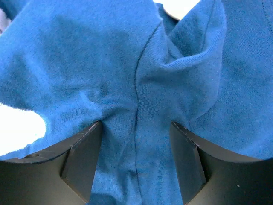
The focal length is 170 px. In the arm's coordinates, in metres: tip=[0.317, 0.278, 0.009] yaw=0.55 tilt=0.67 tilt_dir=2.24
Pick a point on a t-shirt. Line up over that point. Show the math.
T-shirt: pixel (140, 85)
Spot straight below the gripper: (135, 125)
Error right in the picture ~ 0.007 m
Error up in the picture ~ 0.037 m
Picture right, in the arm's axes = (cos(yaw), sin(yaw)) = (cos(0.55), sin(0.55)) = (0.853, 0.523)
Picture up, in the arm's axes = (-sin(yaw), cos(yaw)) = (-0.523, 0.853)
Move = error right * picture right + error up * picture up = 0.007 * (0.853, 0.523) + 0.037 * (-0.523, 0.853) = (-0.013, 0.035) m
Goal = tip + move = (0.317, 0.278) + (-0.013, 0.035) = (0.304, 0.313) m
Length of the move = sqrt((-0.013)**2 + 0.035**2) = 0.037 m
Lined up to begin with (within 0.02 m)? 0.037 >= 0.02, so no
